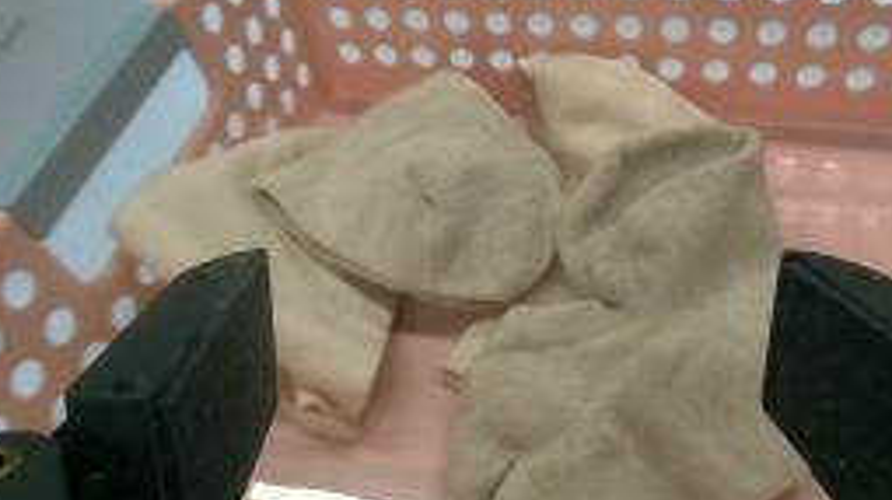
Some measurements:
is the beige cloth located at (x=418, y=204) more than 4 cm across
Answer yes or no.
yes
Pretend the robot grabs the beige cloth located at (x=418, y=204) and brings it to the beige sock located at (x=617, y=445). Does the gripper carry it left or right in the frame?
right
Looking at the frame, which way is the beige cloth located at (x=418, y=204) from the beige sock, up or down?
up
